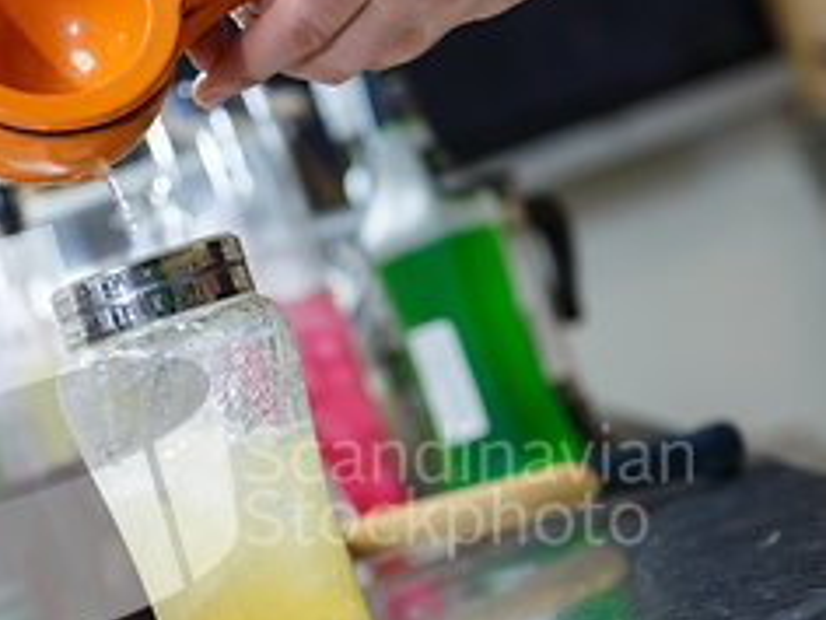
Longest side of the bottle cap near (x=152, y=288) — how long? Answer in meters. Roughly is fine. 0.06 m.
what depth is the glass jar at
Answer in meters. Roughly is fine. 0.72 m.
